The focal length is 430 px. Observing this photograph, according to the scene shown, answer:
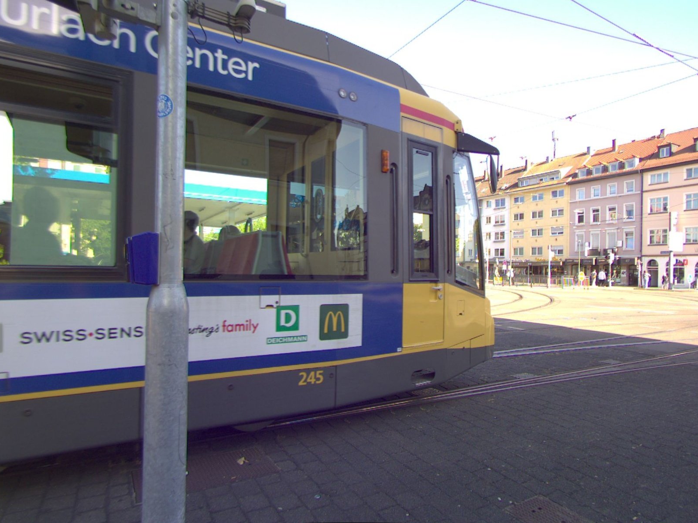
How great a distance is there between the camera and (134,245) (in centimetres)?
156

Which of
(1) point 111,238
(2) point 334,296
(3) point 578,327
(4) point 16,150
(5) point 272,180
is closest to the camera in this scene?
(1) point 111,238

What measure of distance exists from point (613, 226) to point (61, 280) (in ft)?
218

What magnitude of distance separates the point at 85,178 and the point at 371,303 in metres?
2.24

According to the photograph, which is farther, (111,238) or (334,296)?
(334,296)

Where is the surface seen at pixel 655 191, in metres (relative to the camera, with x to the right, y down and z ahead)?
(38.04, -8.39, 52.91)

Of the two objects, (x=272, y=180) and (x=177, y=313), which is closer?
(x=177, y=313)

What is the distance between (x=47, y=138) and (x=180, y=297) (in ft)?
3.77

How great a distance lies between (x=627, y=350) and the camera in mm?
7180

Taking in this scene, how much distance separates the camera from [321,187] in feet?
10.9

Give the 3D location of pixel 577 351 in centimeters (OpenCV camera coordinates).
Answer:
(379, 143, 705)

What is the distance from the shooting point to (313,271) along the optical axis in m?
3.54

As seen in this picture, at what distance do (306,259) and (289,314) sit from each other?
31.8 inches

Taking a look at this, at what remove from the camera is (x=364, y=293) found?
3.64m

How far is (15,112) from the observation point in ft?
7.71

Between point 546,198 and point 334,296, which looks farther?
point 546,198

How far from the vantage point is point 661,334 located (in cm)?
898

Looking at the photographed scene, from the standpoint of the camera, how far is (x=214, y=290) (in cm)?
294

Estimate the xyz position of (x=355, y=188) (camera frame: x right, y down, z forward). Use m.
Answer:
(0.05, -0.59, 3.63)

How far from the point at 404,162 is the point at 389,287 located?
1.11 m

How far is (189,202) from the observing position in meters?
2.85

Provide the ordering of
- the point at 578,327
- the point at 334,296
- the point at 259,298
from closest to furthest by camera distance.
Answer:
1. the point at 259,298
2. the point at 334,296
3. the point at 578,327

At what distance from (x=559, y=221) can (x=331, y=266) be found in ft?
226
